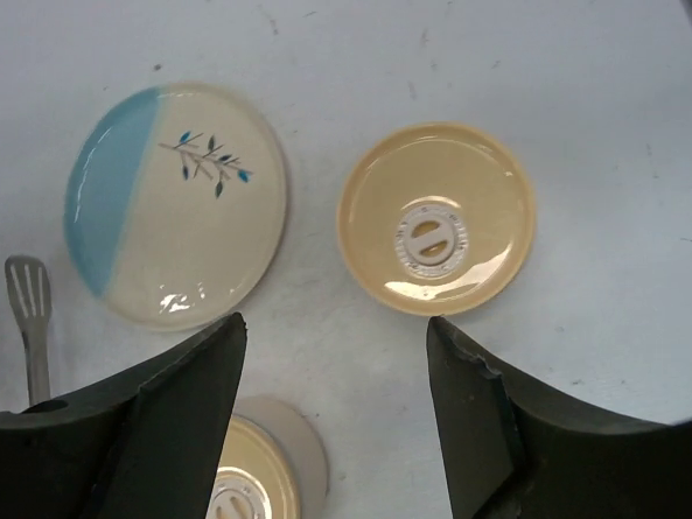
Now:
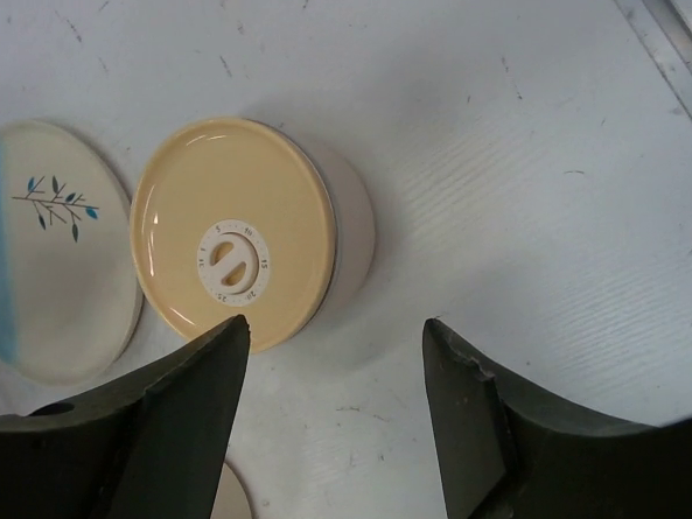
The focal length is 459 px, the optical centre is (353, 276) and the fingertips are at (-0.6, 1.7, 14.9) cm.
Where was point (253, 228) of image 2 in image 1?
[459, 215]
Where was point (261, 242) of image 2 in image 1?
[463, 228]
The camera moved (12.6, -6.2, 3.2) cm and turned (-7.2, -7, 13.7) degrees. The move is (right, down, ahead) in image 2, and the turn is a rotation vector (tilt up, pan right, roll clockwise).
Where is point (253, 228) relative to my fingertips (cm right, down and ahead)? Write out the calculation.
Same point in image 1: (459, 215)
Lens distortion: small
Corrected for the turn = (459, 215) rotated by (7.2, 7, -13.7) degrees = (498, 120)
Disparity in x = 498 - 253 = 245 px
Pixels from centre = 498 - 353 = 145 px
Depth = (focal length * move right - pixels from centre * move ahead) / disparity = (459 * 12.6 - 145 * 3.2) / 245 = (5783.4 - 464) / 245 = 5319.4 / 245 = 21.7 cm
Right of the camera = (x - centre x) * depth / focal length = (253 - 353) * 21.7 / 459 = -4.7 cm
Down from the camera = (y - centre y) * depth / focal length = (228 - 276) * 21.7 / 459 = -2.3 cm
From the fingertips = (right, down, depth) - fingertips = (-4.7, -2.3, 21.7) - (-0.6, 1.7, 14.9) = (-4.1, -4.0, 6.8) cm
Is that point where the fingertips would close? no
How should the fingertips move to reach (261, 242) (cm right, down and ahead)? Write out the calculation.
Same point in image 1: (463, 228)
Lens distortion: small
Corrected for the turn = (463, 228) rotated by (7.2, 7, -13.7) degrees = (505, 133)
Disparity in x = 505 - 261 = 244 px
Pixels from centre = 505 - 353 = 152 px
Depth = (focal length * move right - pixels from centre * move ahead) / disparity = (459 * 12.6 - 152 * 3.2) / 244 = (5783.4 - 486.4) / 244 = 5297 / 244 = 21.7 cm
Right of the camera = (x - centre x) * depth / focal length = (261 - 353) * 21.7 / 459 = -4.3 cm
Down from the camera = (y - centre y) * depth / focal length = (242 - 276) * 21.7 / 459 = -1.6 cm
From the fingertips = (right, down, depth) - fingertips = (-4.3, -1.6, 21.7) - (-0.6, 1.7, 14.9) = (-3.7, -3.3, 6.8) cm
Is that point where the fingertips would close? no
